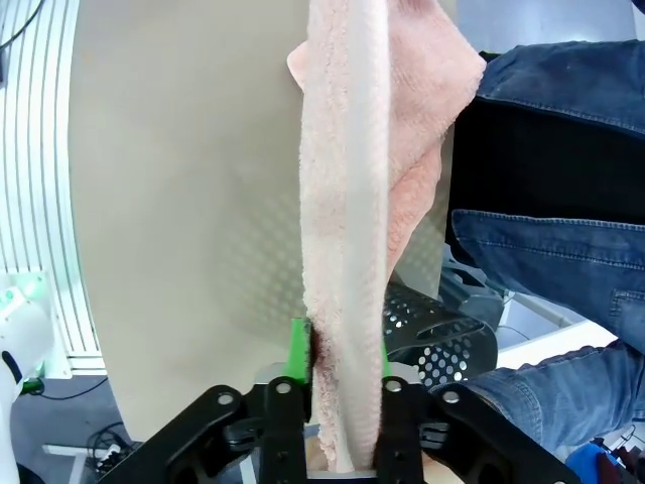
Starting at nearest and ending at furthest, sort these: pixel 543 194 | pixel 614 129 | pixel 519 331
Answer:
pixel 614 129, pixel 543 194, pixel 519 331

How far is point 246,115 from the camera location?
1.553 ft

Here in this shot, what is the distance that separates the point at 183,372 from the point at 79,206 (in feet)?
1.03

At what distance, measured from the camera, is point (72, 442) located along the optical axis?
1422 millimetres

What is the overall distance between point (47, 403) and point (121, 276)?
1569 mm

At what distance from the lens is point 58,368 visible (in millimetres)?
597

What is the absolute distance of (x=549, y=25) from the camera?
1.55 metres

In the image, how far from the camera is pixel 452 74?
0.40 m

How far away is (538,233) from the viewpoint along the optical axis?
16.56 inches

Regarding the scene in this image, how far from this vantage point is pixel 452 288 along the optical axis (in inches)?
53.83

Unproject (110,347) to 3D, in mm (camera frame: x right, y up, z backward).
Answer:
(-343, -158, -502)

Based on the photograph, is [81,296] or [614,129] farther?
[81,296]

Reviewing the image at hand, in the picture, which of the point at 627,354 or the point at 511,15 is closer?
the point at 627,354

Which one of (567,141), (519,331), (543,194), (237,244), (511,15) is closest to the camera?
(567,141)

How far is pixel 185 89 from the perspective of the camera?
43.8 centimetres

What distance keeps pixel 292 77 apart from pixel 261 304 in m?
0.34

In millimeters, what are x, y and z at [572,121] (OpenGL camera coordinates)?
(307, 157, -356)

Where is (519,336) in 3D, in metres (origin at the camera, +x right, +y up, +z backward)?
(1.147, -0.512, -1.885)

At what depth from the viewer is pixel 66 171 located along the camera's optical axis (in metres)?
0.53

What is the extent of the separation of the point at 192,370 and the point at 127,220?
0.875 feet

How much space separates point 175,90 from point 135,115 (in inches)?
2.56

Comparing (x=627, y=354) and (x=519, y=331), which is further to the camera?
(x=519, y=331)

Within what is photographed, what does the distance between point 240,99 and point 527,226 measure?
0.43 m
